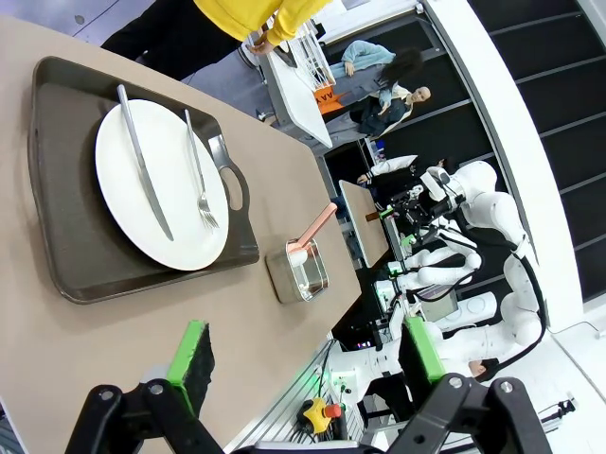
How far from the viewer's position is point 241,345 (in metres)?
0.51

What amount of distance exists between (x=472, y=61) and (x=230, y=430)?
4.96 m

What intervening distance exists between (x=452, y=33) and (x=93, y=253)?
5.14 meters

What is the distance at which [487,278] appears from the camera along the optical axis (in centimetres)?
414.0

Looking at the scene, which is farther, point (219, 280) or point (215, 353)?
point (219, 280)

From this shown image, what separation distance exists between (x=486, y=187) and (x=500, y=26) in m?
4.63

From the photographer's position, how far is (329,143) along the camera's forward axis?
171.4 cm

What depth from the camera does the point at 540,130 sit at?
3.61 m

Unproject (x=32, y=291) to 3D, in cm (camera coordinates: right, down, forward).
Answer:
(-24.4, 5.4, 24.2)

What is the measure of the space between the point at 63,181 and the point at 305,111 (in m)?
1.31

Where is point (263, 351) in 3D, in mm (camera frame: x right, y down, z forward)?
(-64, 202, 558)

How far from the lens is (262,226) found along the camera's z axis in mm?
711

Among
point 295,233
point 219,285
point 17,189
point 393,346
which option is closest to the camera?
point 17,189

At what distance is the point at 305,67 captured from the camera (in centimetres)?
169.6

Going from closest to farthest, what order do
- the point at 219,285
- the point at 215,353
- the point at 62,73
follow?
the point at 62,73, the point at 215,353, the point at 219,285

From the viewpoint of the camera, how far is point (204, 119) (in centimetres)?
58.4

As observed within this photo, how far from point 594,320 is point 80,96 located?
16.995 feet

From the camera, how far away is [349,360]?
1.09 m

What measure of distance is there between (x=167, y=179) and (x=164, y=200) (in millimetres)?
38

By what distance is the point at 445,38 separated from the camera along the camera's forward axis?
403.7 cm

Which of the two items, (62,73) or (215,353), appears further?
(215,353)

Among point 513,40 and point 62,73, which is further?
point 513,40

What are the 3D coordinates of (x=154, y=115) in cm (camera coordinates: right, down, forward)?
(-21.5, -17.1, 45.4)
